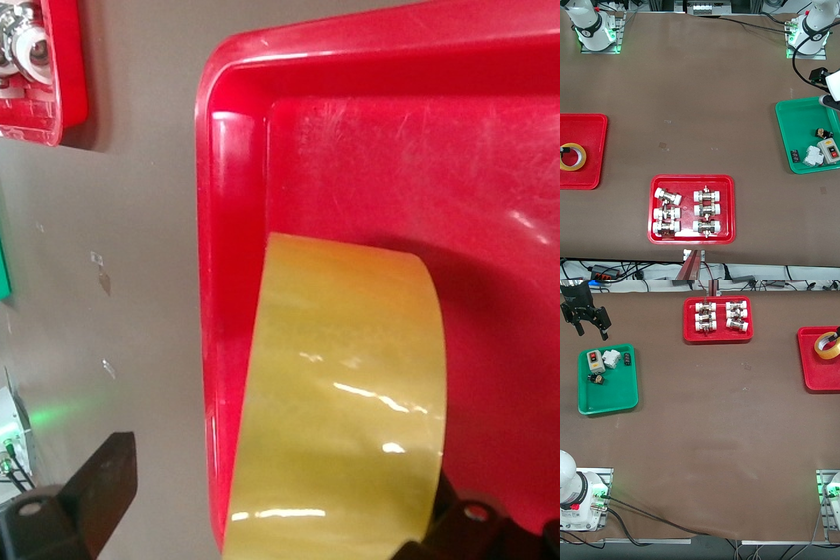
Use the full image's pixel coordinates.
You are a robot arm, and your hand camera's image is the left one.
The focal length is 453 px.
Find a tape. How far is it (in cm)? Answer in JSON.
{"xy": [334, 398], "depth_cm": 11.2}
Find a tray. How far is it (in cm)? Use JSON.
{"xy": [509, 233], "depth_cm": 15.5}
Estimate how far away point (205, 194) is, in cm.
23.3
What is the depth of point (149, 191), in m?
0.350
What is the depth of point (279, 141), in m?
0.229
